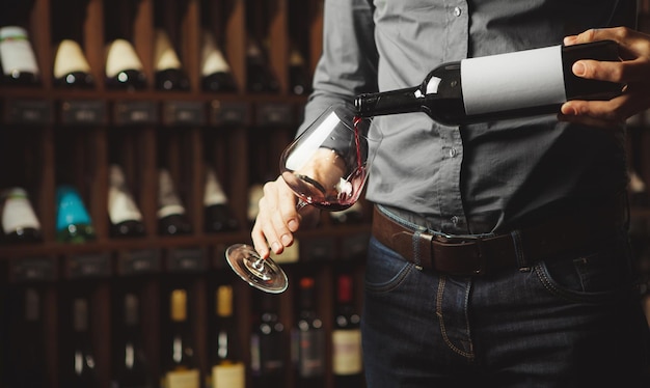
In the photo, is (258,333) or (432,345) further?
(258,333)

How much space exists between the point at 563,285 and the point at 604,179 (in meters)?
0.15

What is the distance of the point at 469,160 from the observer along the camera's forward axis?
93 cm

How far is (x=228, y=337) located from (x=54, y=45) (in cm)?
107

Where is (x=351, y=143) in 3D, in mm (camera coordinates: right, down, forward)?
(31, -59, 840)

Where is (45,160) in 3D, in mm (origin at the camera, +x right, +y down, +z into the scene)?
(-778, -94, 1996)

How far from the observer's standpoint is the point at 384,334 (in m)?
1.00

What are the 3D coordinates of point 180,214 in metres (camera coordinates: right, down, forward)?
(-0.44, 0.06, 2.18)

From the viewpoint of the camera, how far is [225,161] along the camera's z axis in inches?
96.6

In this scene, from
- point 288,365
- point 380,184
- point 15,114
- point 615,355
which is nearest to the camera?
point 615,355

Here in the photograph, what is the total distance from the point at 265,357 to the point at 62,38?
3.91 ft

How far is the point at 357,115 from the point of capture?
0.85 meters

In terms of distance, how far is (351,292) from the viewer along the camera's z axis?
93.7 inches

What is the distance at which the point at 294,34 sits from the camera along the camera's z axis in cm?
260

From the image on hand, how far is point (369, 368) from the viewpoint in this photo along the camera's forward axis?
1.04m

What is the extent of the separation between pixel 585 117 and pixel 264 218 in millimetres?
377

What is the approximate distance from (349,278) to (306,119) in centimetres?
136

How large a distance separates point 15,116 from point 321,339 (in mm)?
1152

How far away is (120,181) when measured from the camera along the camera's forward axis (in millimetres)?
2217

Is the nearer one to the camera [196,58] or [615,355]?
[615,355]

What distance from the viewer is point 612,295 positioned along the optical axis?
87 centimetres

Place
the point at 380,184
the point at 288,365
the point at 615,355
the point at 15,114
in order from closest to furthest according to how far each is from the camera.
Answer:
the point at 615,355 < the point at 380,184 < the point at 15,114 < the point at 288,365

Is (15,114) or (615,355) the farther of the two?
(15,114)
